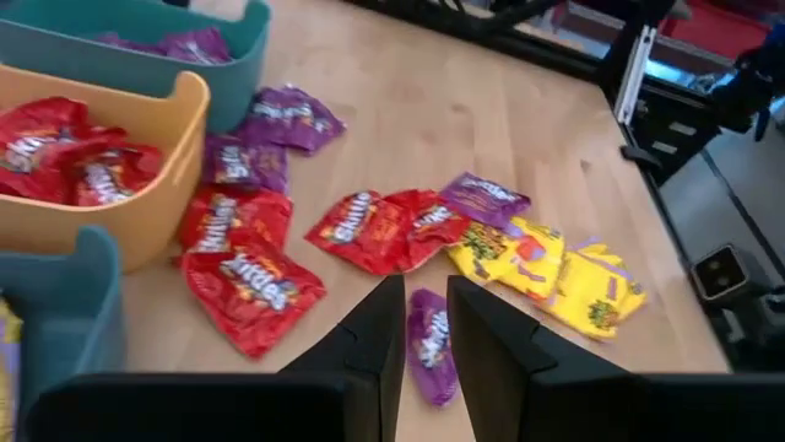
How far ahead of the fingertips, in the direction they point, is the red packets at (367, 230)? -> Estimated 19.8 cm.
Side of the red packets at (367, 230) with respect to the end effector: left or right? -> Left for the red packets at (367, 230).
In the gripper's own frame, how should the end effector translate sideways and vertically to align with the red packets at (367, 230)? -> It's 3.3 cm to the left and 5.5 cm down.
